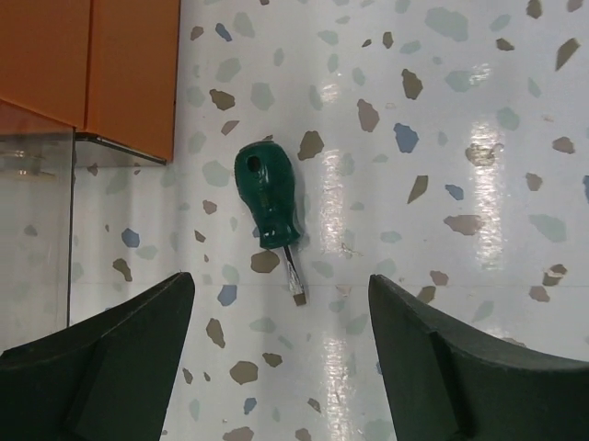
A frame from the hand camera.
Q: How far away does pixel (215, 107) sit from the point where this was shot? In cm, please. Answer in a sentence.
A: The distance from the camera to pixel (215, 107) is 23.8 centimetres.
Q: How far does pixel (482, 35) sit from pixel (82, 285)? In cm, please. Answer in a sentence.
A: The real-world distance between pixel (82, 285) and pixel (482, 35) is approximately 30.6 centimetres.
Q: Distance from camera to pixel (268, 161): does it exceed 40 centimetres? Write 1 for yes and 0 for no.
A: 0
